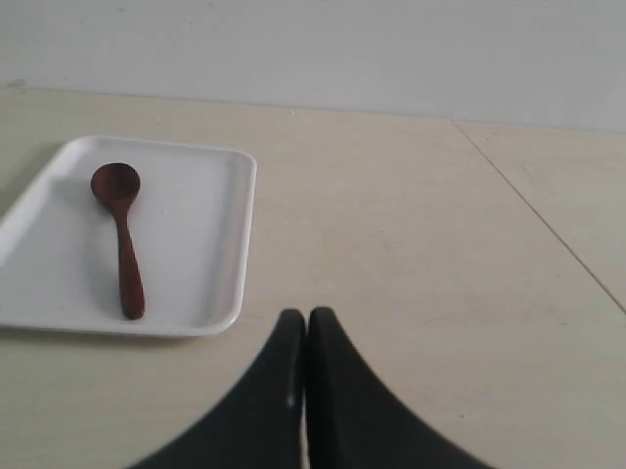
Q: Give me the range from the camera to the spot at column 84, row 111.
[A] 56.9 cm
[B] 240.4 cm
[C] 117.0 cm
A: [A]
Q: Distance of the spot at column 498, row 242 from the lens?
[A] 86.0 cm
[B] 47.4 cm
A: [B]
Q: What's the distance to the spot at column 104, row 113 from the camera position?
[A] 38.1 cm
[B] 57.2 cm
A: [B]
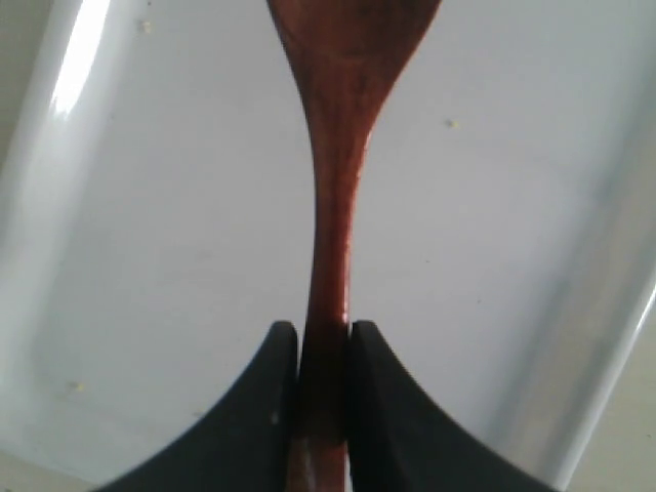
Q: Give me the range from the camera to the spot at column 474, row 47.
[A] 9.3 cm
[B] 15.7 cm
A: [B]
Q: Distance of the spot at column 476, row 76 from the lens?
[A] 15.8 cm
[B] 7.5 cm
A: [A]
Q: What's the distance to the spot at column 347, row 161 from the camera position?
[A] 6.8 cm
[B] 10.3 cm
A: [B]
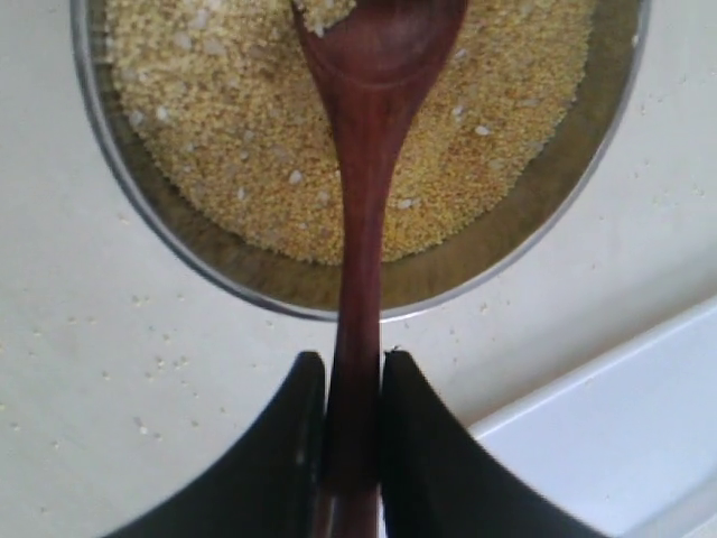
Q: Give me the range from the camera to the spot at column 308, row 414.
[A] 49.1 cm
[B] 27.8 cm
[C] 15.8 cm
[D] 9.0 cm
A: [D]
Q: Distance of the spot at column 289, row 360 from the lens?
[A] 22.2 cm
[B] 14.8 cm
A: [A]
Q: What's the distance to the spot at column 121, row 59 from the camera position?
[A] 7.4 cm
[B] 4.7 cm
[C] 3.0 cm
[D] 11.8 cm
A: [D]
